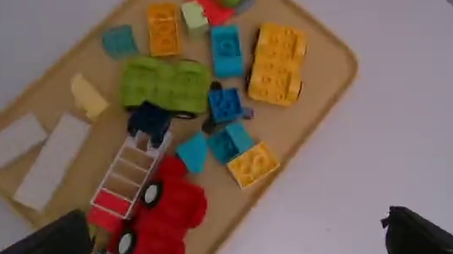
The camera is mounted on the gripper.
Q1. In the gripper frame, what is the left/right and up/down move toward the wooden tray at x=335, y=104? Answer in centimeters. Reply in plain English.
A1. The alignment correction needed for the wooden tray at x=335, y=104 in the gripper's own frame is 11.7 cm to the right and 9.9 cm down.

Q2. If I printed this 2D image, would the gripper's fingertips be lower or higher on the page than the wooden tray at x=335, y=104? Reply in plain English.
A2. In the 2D image, the gripper's fingertips appear lower than the wooden tray at x=335, y=104.

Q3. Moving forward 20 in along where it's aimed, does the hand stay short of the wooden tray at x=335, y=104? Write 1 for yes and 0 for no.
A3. 0

